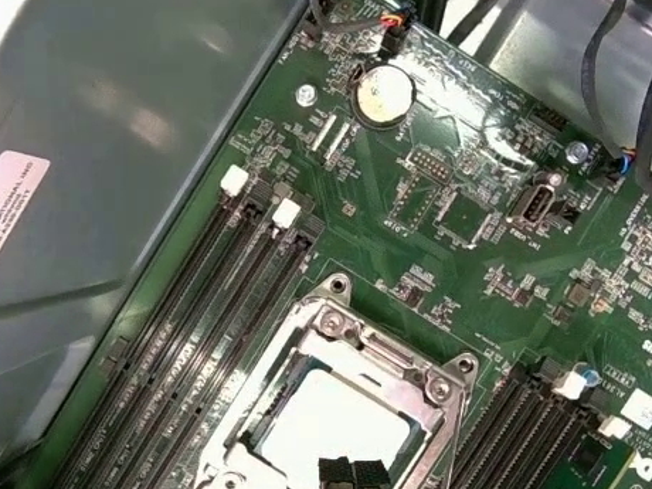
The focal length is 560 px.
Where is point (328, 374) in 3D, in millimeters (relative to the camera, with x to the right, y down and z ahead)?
(1, 46, 198)

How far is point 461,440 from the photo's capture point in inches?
8.15

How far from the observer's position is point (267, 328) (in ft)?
0.67

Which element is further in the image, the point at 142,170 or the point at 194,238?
the point at 194,238

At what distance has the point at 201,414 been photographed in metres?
0.20

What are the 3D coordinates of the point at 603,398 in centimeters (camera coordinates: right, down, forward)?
(9.5, 5.3, 18.9)

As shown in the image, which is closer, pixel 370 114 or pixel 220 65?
pixel 220 65

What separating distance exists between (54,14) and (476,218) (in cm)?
15.9

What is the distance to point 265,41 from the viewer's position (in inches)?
7.57

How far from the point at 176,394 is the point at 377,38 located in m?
0.15

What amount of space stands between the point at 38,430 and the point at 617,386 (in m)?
0.22

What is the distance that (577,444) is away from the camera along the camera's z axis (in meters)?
0.20

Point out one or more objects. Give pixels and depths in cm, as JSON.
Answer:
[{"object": "cpu cover", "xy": [401, 366], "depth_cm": 20.0}, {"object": "green circuit board", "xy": [491, 243], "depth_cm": 20.7}]

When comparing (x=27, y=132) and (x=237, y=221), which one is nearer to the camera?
(x=27, y=132)

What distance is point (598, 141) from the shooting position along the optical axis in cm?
20.6

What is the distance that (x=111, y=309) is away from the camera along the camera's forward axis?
199mm

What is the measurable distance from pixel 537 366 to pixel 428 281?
1.87 inches

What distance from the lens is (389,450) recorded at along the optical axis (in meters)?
0.20
